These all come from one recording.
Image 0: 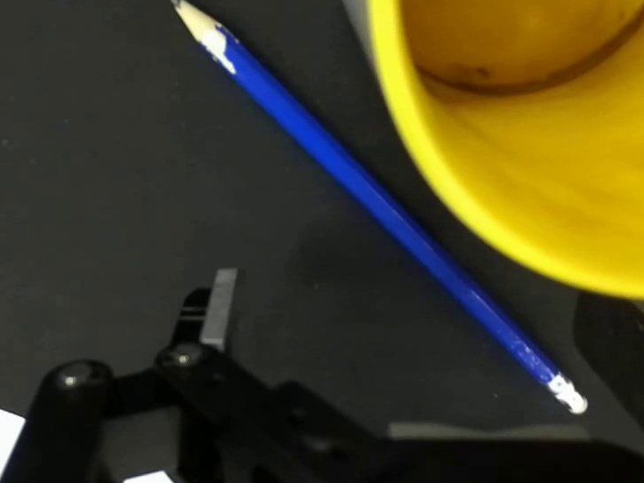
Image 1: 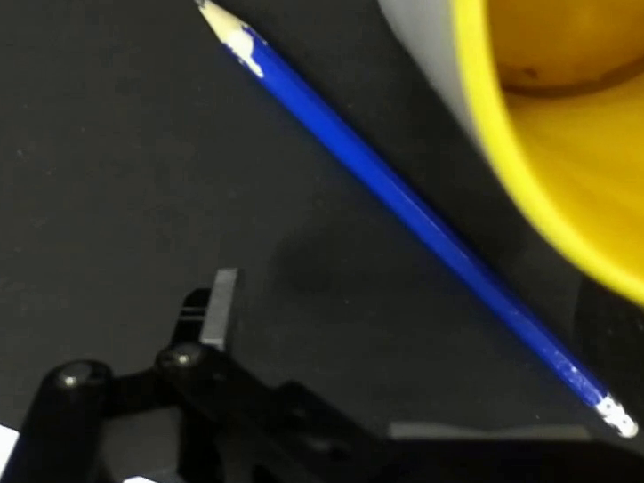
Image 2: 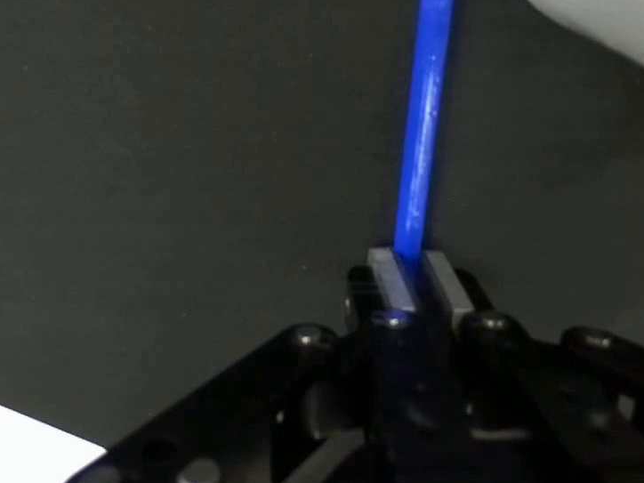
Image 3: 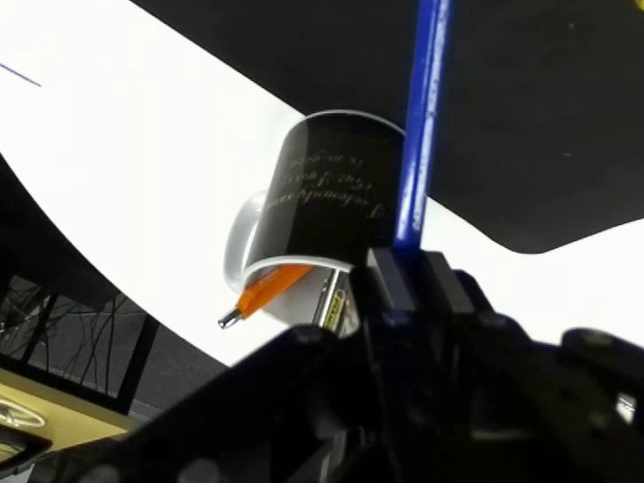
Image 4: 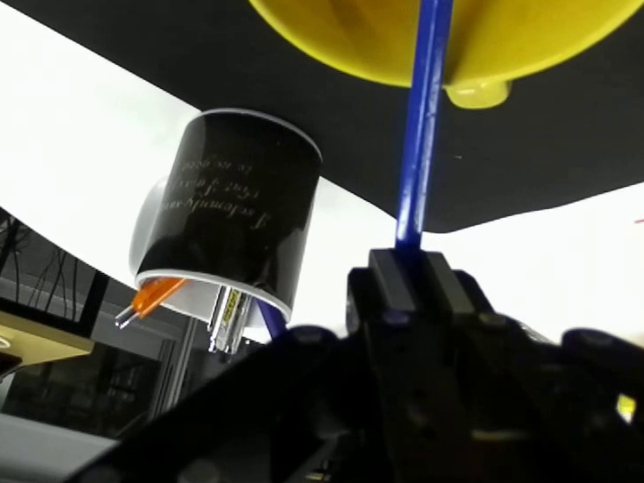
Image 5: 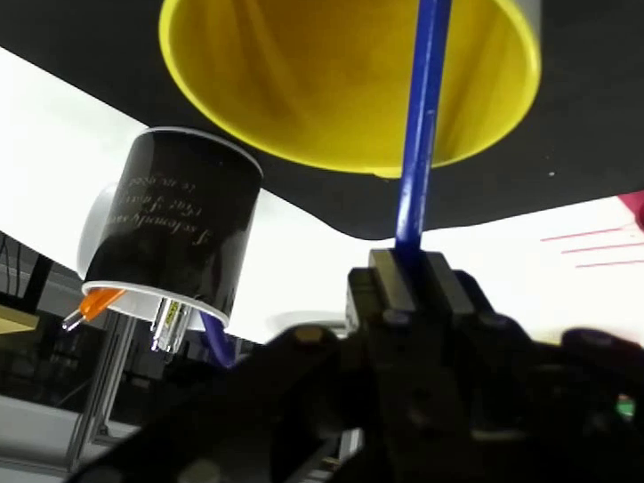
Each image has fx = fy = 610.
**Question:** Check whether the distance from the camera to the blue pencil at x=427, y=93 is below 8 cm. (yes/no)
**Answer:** no

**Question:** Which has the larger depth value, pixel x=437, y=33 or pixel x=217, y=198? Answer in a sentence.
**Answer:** It's pixel x=217, y=198.

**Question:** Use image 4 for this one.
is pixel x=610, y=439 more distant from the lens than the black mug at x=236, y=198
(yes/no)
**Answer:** no

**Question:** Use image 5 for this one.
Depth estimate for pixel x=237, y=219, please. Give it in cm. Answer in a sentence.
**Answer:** That's 36.2 cm.

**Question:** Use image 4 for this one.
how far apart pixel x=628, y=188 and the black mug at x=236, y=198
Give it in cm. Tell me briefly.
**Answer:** 22.0 cm

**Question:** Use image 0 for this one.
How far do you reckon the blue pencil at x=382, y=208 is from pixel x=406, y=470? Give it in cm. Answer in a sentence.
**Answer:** It's about 10.0 cm.

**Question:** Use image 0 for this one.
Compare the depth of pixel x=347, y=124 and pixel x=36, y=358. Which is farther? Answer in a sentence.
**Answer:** The farther one is pixel x=36, y=358.

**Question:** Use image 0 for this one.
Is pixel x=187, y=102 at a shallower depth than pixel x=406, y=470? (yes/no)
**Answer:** no

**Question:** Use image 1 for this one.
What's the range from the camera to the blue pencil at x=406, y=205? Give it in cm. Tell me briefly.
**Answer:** Maybe 16.2 cm.

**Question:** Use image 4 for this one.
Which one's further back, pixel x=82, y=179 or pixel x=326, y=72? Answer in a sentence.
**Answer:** I'd go with pixel x=82, y=179.

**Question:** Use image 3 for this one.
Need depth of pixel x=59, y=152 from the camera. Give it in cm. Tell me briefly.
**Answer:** About 42.8 cm.

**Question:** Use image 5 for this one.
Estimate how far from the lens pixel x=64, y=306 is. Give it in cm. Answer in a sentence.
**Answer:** Pixel x=64, y=306 sits about 421.9 cm away.

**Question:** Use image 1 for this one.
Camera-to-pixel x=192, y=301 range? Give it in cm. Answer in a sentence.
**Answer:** It's 14.1 cm away.

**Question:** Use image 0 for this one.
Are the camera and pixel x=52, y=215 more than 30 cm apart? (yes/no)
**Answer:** no

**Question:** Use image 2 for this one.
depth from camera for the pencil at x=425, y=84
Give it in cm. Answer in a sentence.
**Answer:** That's 14.3 cm.

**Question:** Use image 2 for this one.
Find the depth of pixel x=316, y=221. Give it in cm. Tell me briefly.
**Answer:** Around 16.4 cm.

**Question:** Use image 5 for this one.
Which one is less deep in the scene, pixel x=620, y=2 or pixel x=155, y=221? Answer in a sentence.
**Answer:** The closer one is pixel x=620, y=2.

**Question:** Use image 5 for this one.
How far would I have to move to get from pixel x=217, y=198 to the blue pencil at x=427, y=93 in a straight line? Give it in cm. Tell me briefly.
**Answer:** ~21.9 cm

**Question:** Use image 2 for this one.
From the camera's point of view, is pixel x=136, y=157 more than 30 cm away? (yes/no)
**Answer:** no

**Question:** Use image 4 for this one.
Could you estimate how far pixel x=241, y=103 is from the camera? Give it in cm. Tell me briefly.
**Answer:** About 33.0 cm.

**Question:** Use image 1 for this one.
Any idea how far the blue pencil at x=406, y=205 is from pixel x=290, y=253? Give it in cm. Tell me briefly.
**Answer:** Estimated: 3.6 cm.

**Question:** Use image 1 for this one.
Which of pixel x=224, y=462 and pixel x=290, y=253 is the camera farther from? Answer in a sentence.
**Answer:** Pixel x=290, y=253 is deeper.

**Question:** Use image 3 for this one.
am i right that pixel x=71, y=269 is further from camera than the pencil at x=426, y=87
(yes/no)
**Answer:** yes

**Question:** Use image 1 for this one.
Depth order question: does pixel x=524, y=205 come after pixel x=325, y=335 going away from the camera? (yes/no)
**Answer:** no

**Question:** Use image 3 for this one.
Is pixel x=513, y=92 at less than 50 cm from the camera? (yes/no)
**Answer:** yes

